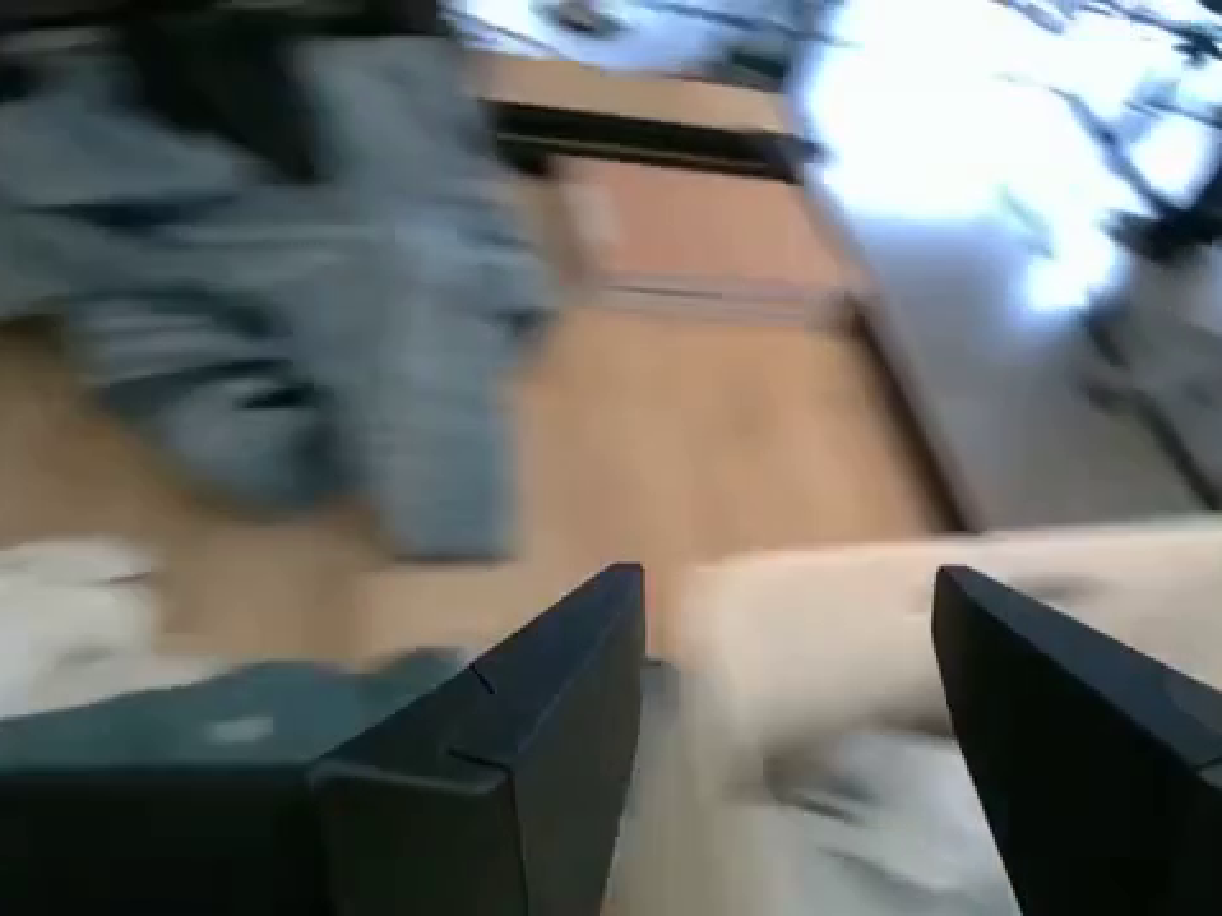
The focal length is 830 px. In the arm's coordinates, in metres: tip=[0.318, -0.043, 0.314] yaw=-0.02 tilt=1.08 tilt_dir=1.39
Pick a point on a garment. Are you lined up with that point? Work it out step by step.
Garment: pixel (164, 225)
Going straight down, the gripper lands: below the picture
Error right in the picture ≈ -0.231 m
Error up in the picture ≈ 0.283 m
Picture right, in the arm's axes = (cos(yaw), sin(yaw)) = (cos(-0.02), sin(-0.02)) = (1.000, -0.020)
Picture up, in the arm's axes = (-sin(yaw), cos(yaw)) = (0.020, 1.000)
Move = error right × picture right + error up × picture up = -0.231 × (1.000, -0.020) + 0.283 × (0.020, 1.000) = (-0.225, 0.288) m
New position = tip + move = (0.318, -0.043) + (-0.225, 0.288) = (0.093, 0.245) m
Length of the move = √((-0.225)² + 0.288²) = 0.365 m
Lined up (within 0.02 m)? 0.365 ≥ 0.02, so no
